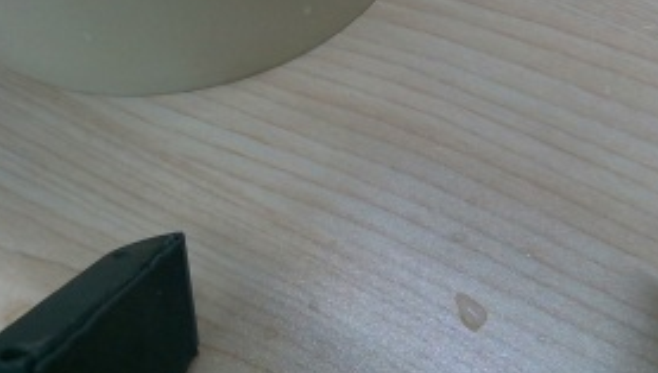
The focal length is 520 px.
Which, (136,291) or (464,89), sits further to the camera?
(464,89)

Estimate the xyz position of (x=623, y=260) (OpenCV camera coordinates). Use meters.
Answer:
(0.060, 0.015, 0.097)

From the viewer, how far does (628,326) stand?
0.297 feet

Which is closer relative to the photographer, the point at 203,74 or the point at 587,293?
the point at 587,293

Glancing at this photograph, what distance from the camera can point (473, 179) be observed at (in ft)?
0.363

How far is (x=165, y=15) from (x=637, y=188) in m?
0.106

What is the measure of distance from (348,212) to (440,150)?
26 millimetres

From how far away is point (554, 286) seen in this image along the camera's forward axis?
3.79 inches

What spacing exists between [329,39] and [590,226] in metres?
0.079

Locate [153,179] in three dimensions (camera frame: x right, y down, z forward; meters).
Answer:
(-0.038, -0.001, 0.120)

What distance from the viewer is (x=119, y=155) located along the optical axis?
0.409ft

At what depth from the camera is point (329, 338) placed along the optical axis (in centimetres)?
9.7

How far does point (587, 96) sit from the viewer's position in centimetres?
11.8

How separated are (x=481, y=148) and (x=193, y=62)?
2.67 inches

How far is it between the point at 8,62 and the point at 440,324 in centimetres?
12.0

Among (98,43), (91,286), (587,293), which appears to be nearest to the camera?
(91,286)

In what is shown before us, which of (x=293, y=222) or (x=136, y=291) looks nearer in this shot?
(x=136, y=291)

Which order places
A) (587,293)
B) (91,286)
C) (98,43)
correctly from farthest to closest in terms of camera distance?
(98,43) > (587,293) > (91,286)

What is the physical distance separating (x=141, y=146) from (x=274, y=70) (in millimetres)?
36

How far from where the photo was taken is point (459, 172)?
0.367 ft

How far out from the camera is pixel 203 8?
0.368 ft

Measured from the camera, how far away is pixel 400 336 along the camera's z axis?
96 mm

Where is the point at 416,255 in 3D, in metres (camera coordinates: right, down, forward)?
(0.018, 0.014, 0.103)
